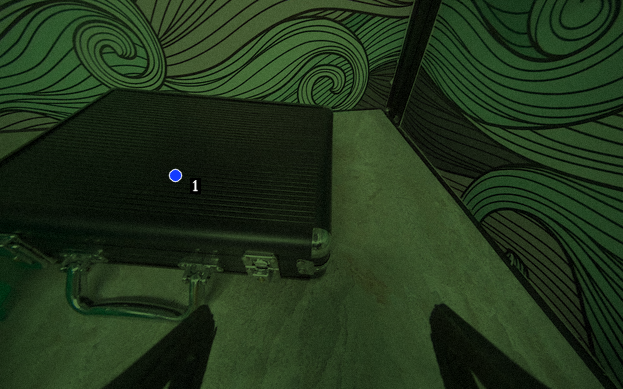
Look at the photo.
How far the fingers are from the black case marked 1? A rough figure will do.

17 cm

